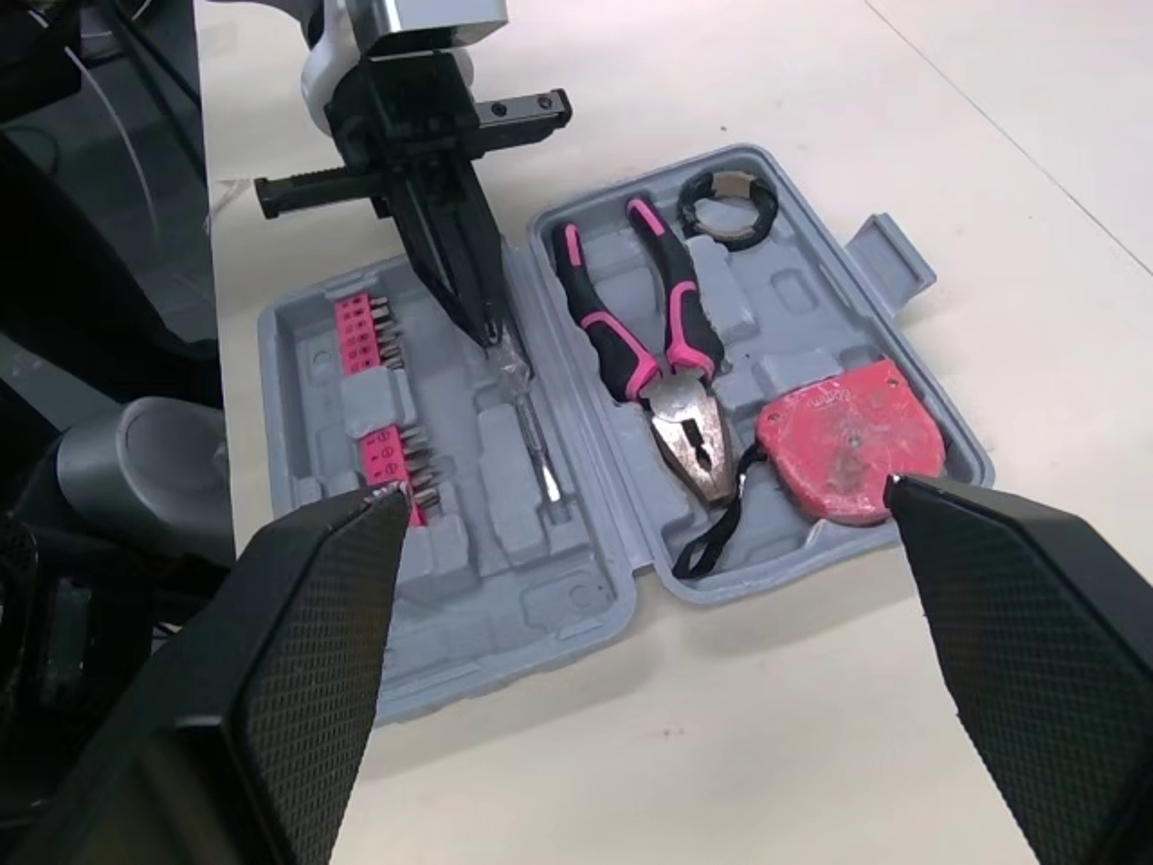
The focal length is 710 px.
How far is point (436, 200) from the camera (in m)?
0.265
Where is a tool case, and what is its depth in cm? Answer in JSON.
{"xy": [510, 593], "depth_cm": 24.9}
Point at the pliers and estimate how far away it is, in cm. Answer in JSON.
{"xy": [690, 431], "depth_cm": 26.2}
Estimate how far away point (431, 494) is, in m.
0.267
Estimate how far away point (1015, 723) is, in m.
0.072
